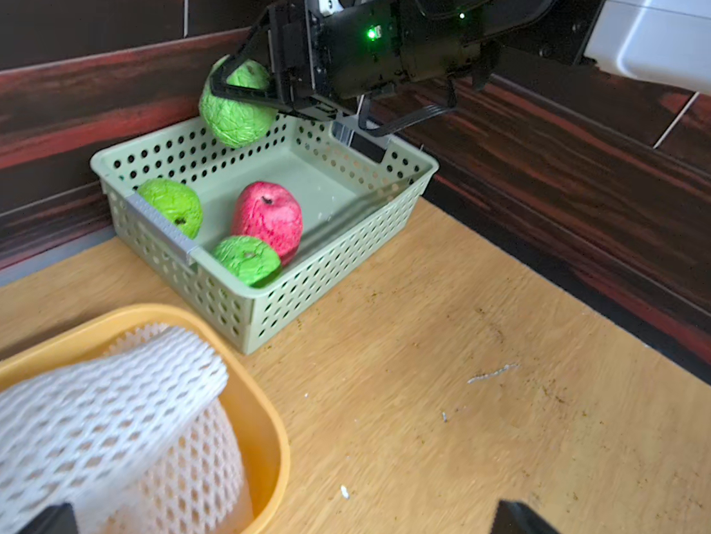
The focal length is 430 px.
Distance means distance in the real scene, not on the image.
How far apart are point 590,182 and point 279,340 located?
1.255ft

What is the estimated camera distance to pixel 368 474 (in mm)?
317

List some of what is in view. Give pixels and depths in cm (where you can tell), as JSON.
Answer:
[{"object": "green basket", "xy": [312, 284]}, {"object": "loose white foam net", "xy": [78, 444]}, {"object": "red apple", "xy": [269, 218], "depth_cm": 37.5}, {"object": "yellow tray", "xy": [272, 426], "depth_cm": 24.9}]

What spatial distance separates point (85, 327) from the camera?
251mm

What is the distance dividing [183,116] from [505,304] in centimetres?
38.3

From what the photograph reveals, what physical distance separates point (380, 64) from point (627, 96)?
307 millimetres

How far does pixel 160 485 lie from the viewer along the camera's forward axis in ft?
0.692

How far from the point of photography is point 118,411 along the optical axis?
0.183 meters

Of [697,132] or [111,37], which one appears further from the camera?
[697,132]

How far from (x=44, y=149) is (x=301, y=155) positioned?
0.306 metres

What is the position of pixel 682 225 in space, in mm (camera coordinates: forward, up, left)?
(500, 38, -317)

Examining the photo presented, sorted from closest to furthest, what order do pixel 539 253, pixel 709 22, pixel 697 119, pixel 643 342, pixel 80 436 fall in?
pixel 80 436 < pixel 709 22 < pixel 697 119 < pixel 643 342 < pixel 539 253

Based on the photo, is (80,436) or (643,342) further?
(643,342)

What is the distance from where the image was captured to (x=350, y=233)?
1.192ft

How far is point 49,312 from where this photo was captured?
1.035 ft

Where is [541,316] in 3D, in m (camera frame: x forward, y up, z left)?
(0.498, -0.049, -0.188)

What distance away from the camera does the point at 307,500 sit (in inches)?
11.37

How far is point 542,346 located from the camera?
467 millimetres
